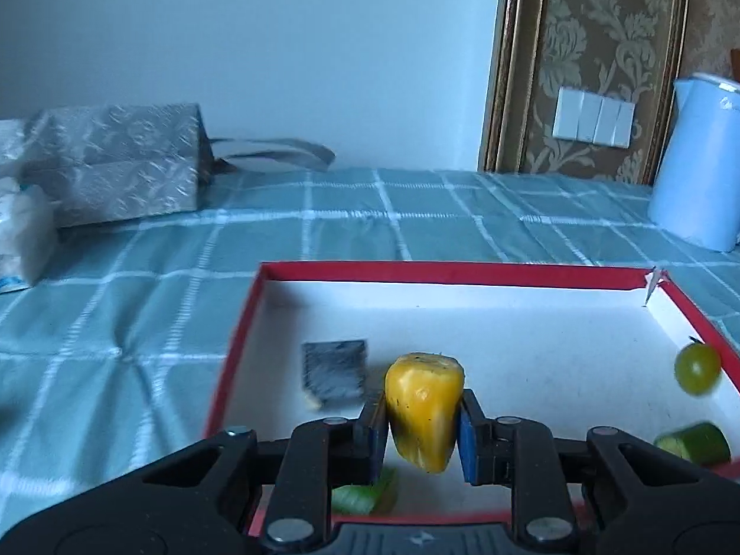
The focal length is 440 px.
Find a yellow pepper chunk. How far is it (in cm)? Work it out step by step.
Position in the image: (424, 387)
Edges: (386, 406), (455, 417)
Size in pixels = √((455 - 386)² + (417 - 406)²) = 70 px
True size ≈ 2.1 cm
Depth = focal length · true size / size in pixels = 440 · 2.1 / 70 = 13.2 cm
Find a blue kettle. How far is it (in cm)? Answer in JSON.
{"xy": [703, 200], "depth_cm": 49.6}
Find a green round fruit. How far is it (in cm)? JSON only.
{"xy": [696, 363], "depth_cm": 24.9}
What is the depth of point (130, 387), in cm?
21.8
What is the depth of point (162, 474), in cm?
7.2
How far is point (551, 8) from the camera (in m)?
0.591
